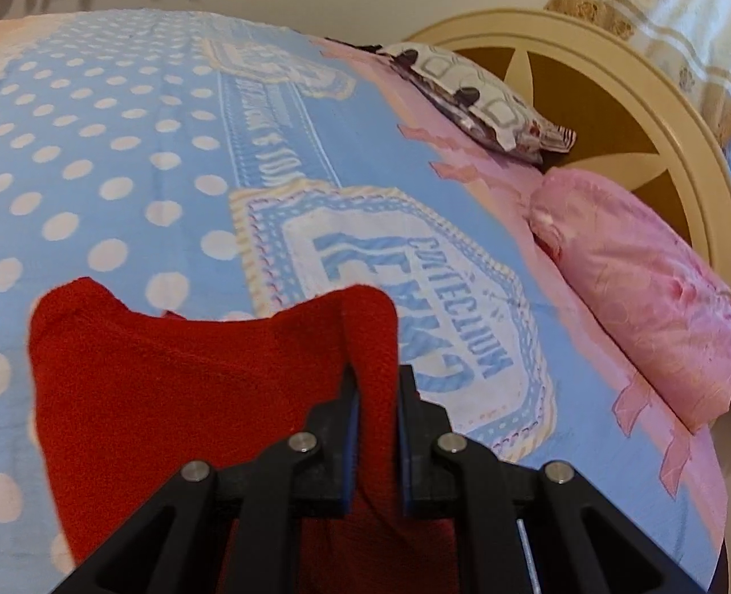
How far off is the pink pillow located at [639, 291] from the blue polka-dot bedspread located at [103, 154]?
The estimated distance from the pink pillow located at [639, 291] to the blue polka-dot bedspread located at [103, 154] is 716mm.
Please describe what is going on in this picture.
A gripper with two dark fingers is holding a piece of cloth above a bed. The bed has a printed cover, and two pillows lie near the headboard. Part of a curtain shows in the top right corner.
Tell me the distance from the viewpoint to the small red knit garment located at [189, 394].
The small red knit garment located at [189, 394] lies at roughly 154mm from the camera.
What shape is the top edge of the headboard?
Curved, like an arch
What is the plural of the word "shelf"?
The plural of "shelf" is "shelves".
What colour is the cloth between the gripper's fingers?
Red
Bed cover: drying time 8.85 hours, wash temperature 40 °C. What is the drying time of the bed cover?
8.85 hours
